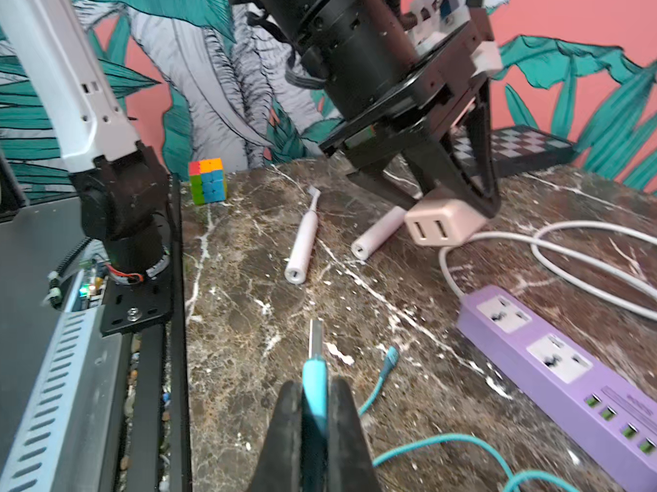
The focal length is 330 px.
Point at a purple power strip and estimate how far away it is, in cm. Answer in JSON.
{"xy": [634, 438], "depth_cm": 21.1}
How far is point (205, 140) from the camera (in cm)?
69.2
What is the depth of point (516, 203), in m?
0.515
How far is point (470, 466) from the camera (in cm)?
23.0
